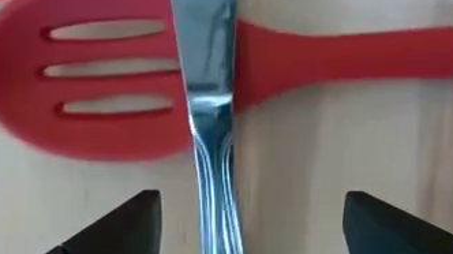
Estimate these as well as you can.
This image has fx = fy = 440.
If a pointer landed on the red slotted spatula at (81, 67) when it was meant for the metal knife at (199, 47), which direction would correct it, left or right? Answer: right
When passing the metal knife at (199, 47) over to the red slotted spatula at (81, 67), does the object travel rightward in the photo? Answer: no
